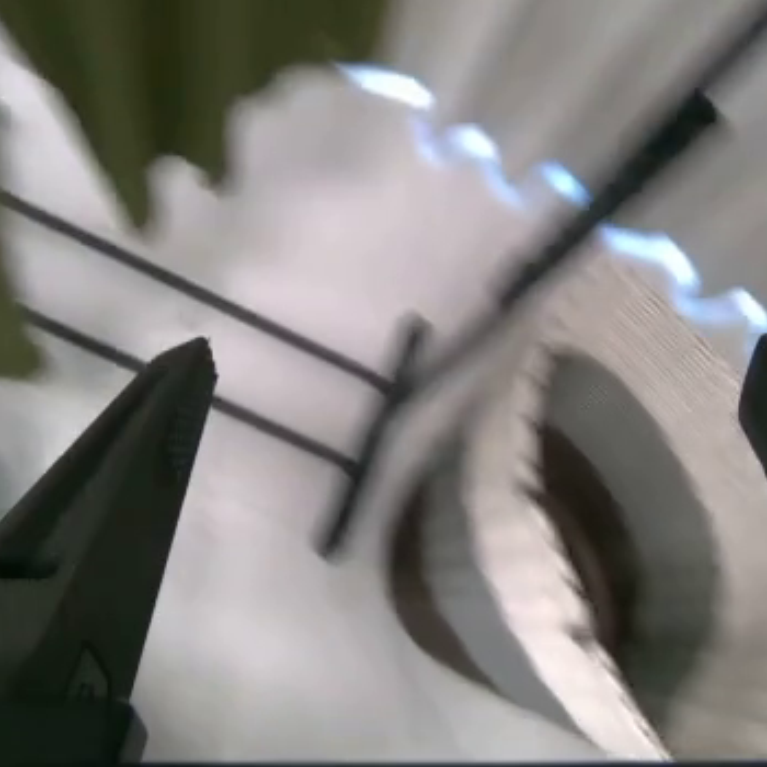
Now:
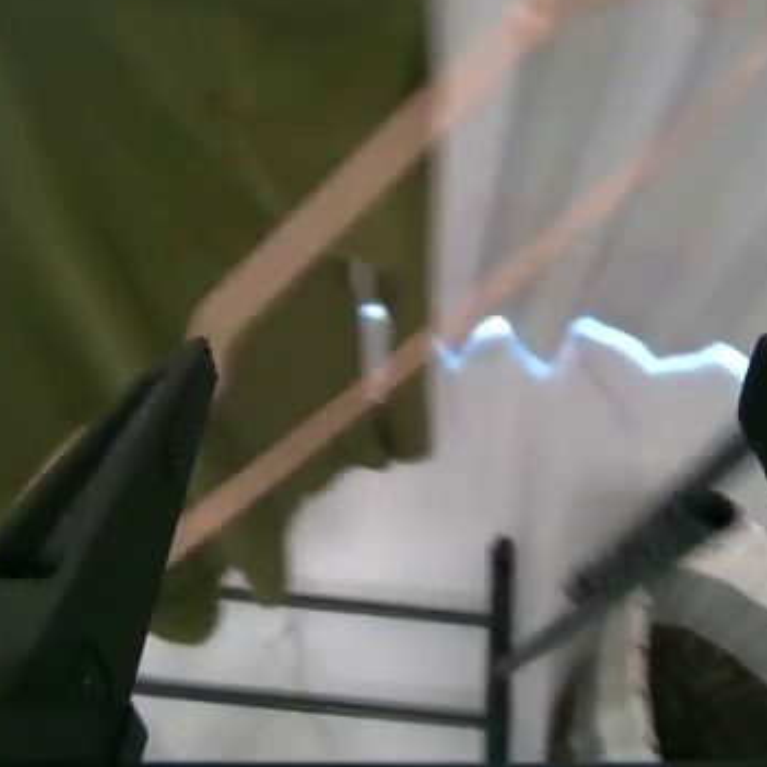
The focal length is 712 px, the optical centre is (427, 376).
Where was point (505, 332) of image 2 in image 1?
[485, 151]
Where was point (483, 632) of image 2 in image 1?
[376, 393]
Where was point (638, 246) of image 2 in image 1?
[640, 84]
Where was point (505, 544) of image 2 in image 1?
[420, 327]
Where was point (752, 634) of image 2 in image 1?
[620, 437]
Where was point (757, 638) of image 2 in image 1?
[623, 441]
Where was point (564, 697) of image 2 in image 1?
[427, 457]
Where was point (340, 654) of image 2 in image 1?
[227, 356]
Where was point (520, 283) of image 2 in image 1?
[516, 87]
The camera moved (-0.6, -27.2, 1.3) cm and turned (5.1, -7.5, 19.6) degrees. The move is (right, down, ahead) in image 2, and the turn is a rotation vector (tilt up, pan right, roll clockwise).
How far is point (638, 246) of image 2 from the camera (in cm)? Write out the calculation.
Same point in image 1: (640, 84)
Lens distortion: small
With the camera's turn undone = (640, 84) rotated by (-5.1, 7.5, -19.6) degrees = (632, 75)
Disparity in y = 75 - 246 = -171 px
Pixels from centre = 75 - 376 = -301 px
Depth = (focal length * move down - pixels from centre * move ahead) / disparity = (712 * (-27.2) - (-301) * 1.3) / (-171) = (-19366.4 - (-391.3)) / (-171) = -18975.1 / (-171) = 111.0 cm
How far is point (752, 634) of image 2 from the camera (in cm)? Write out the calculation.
Same point in image 1: (620, 437)
Lens distortion: small
With the camera's turn undone = (620, 437) rotated by (-5.1, 7.5, -19.6) degrees = (746, 416)
Disparity in y = 416 - 634 = -218 px
Pixels from centre = 416 - 376 = 40 px
Depth = (focal length * move down - pixels from centre * move ahead) / disparity = (712 * (-27.2) - 40 * 1.3) / (-218) = (-19366.4 - 52) / (-218) = -19418.4 / (-218) = 89.1 cm
